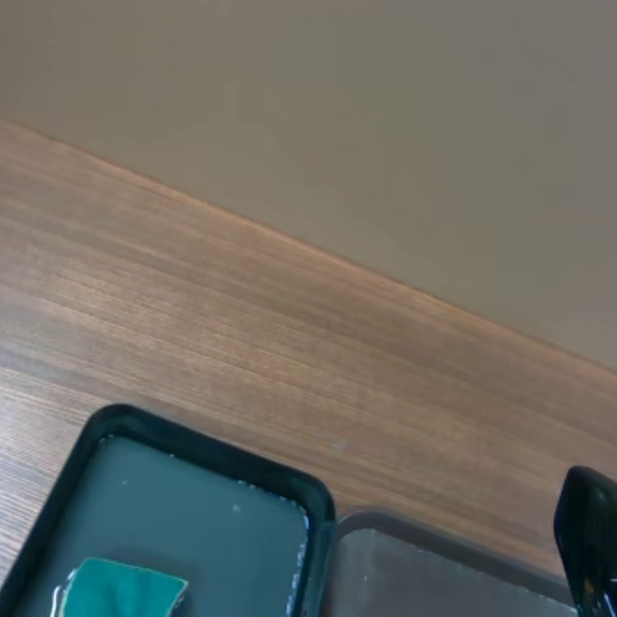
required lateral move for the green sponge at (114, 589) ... left
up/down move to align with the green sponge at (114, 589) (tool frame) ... down by 24.4 centimetres
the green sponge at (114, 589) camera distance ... 35.3 centimetres
